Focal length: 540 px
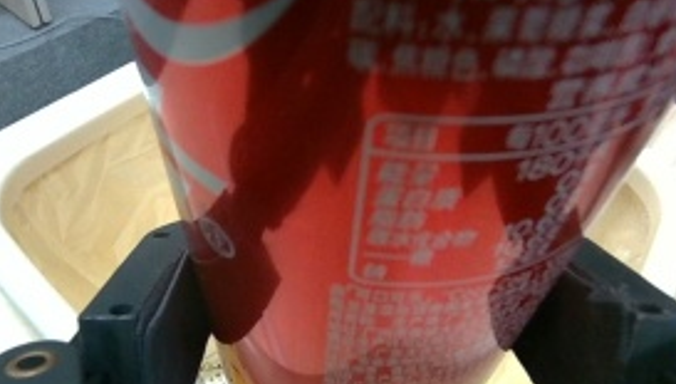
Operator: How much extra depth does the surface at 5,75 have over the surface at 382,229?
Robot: 129.2 cm
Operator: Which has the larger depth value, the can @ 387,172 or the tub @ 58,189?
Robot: the tub
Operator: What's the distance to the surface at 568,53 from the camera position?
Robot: 4.3 cm
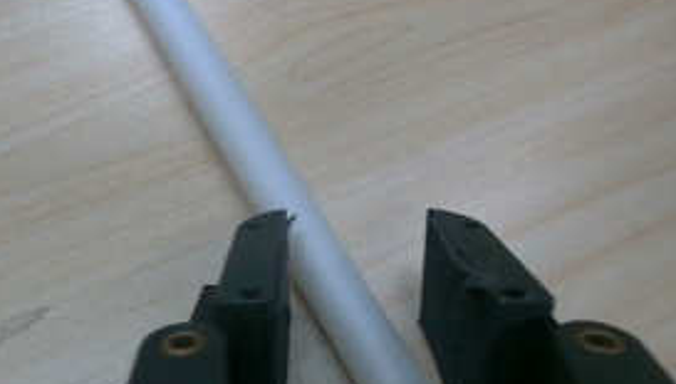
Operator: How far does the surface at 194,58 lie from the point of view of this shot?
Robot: 13.3 cm
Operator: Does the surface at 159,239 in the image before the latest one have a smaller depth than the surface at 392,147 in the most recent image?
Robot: yep
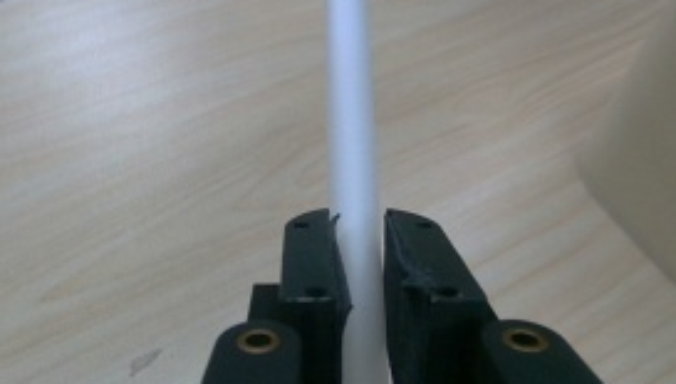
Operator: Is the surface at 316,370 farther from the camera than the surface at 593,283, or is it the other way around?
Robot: the surface at 593,283
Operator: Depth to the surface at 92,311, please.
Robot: 17.4 cm
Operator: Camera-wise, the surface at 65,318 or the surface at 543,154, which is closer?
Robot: the surface at 65,318
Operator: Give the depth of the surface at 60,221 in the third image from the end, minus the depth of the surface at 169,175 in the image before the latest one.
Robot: 3.4 cm
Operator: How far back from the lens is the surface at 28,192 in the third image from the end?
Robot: 14.1 cm
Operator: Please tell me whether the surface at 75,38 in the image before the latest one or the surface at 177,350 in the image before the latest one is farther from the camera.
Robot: the surface at 75,38 in the image before the latest one
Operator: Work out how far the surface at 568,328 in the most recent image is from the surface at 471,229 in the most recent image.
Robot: 4.6 cm
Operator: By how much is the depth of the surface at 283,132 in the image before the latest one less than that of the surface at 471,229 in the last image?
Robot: 6.7 cm
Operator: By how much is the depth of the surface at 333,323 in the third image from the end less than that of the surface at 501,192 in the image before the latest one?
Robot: 6.0 cm
